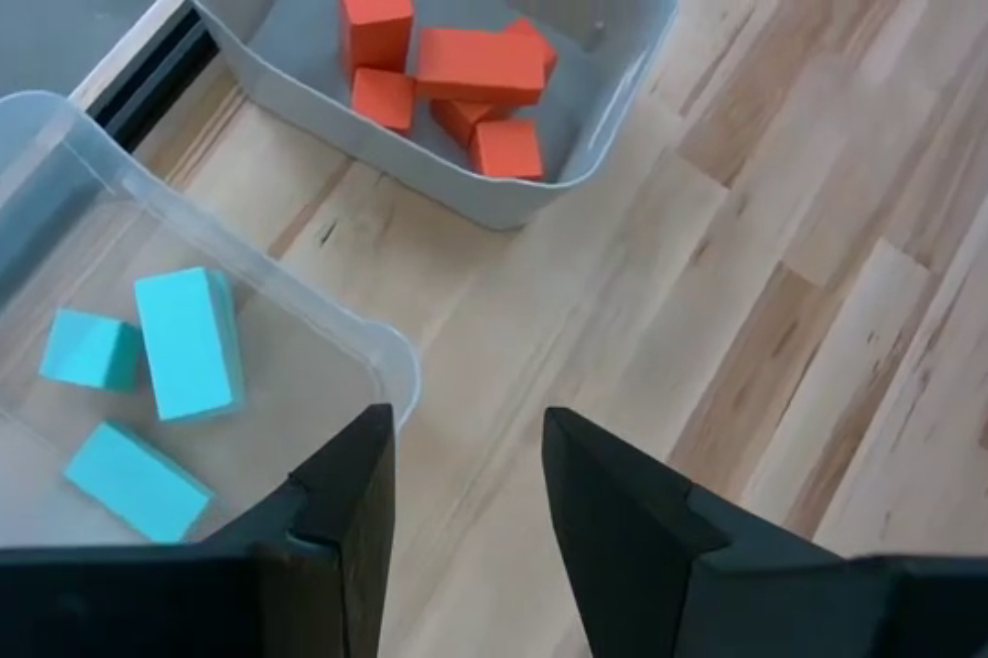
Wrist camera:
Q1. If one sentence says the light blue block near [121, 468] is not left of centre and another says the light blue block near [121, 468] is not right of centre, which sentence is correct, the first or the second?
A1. The second

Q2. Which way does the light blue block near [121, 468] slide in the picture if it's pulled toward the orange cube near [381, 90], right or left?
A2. Right

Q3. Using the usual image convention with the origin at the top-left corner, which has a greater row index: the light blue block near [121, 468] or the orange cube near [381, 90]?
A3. The light blue block

